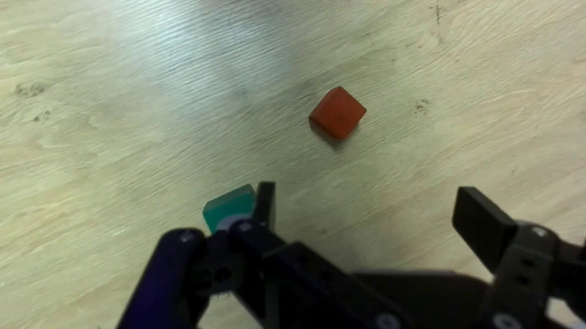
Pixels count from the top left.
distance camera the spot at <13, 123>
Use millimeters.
325 millimeters
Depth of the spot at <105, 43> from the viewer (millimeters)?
335 millimeters
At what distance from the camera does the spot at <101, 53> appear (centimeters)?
33.4 centimeters
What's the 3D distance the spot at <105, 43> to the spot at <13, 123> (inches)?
4.6 inches
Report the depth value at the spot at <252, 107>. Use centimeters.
36.4 centimeters
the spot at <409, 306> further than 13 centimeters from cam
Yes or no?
No
